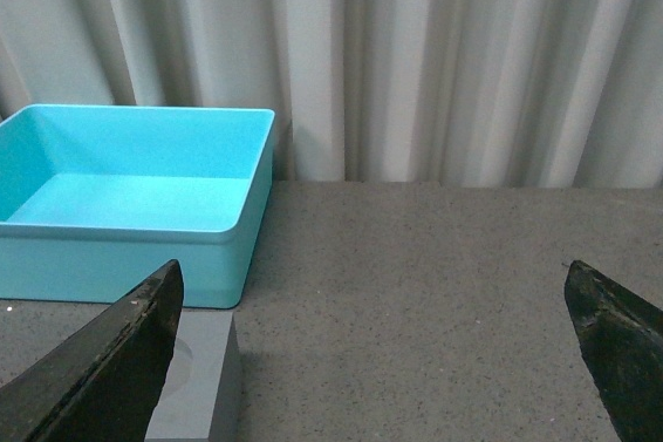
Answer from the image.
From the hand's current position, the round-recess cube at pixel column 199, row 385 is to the left.
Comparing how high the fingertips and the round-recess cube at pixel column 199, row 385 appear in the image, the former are higher.
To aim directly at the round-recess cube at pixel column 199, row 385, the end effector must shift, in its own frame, down.
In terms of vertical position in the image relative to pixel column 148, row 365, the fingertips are further up.
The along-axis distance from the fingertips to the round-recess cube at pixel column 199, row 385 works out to 10.3 cm.
